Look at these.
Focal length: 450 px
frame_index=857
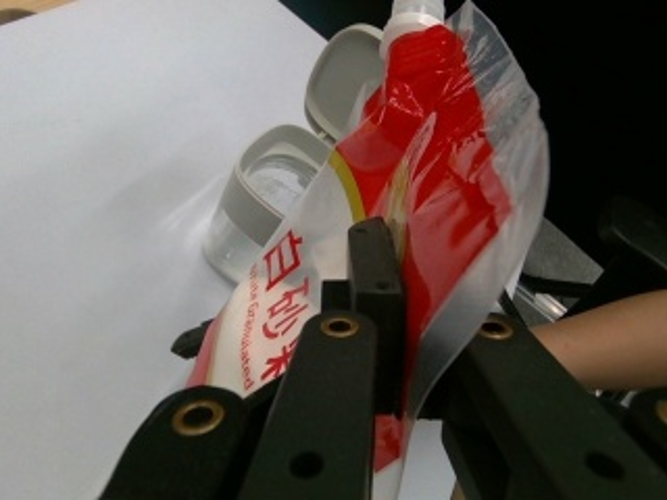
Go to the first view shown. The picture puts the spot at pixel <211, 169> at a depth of 38.5 cm.
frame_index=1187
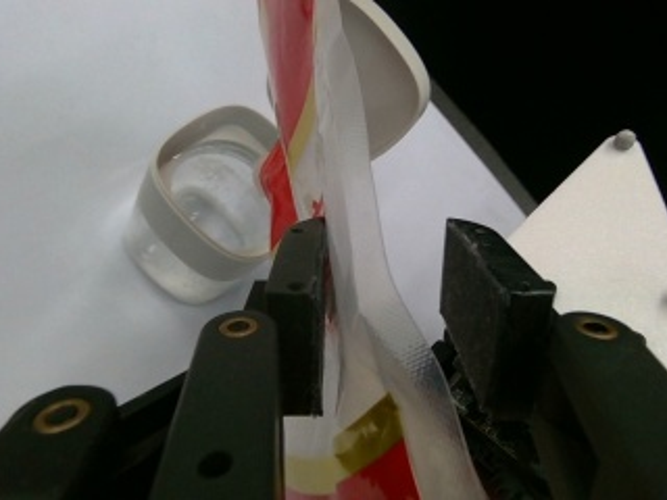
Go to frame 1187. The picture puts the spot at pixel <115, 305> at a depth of 26.9 cm.
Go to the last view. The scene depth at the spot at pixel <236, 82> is 36.2 cm.
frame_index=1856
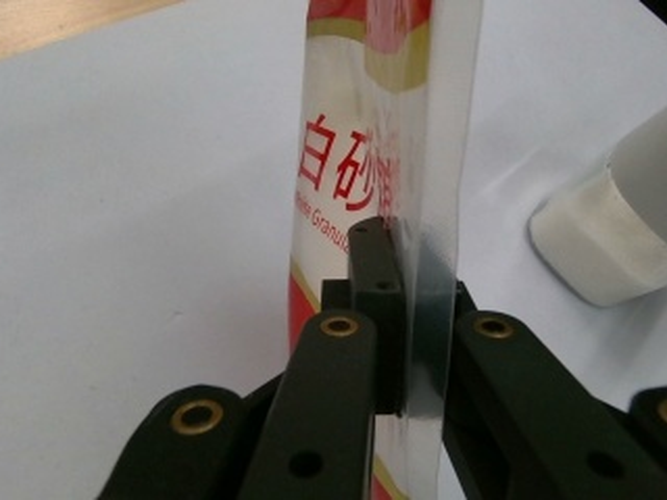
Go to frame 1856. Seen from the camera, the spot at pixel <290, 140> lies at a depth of 25.6 cm.
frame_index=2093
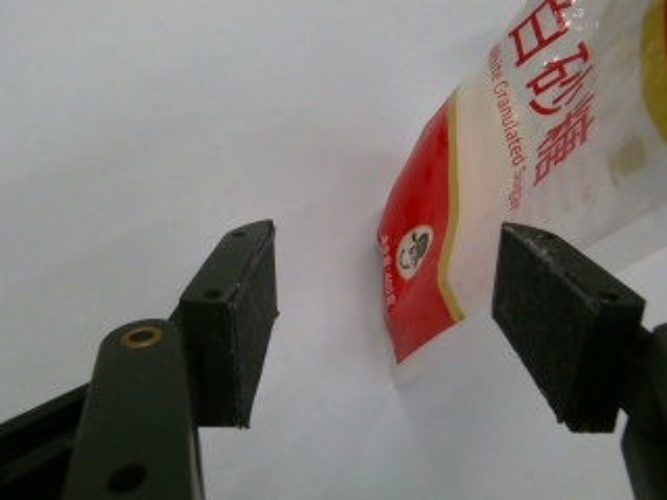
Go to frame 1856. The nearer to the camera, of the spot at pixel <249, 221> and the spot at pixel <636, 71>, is the spot at pixel <249, 221>.
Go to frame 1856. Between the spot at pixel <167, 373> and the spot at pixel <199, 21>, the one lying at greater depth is the spot at pixel <199, 21>.
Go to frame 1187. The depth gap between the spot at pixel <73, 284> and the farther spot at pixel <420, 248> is 14.2 cm.
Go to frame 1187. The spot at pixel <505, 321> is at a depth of 7.4 cm.
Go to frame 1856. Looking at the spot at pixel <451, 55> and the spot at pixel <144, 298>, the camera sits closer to the spot at pixel <451, 55>.
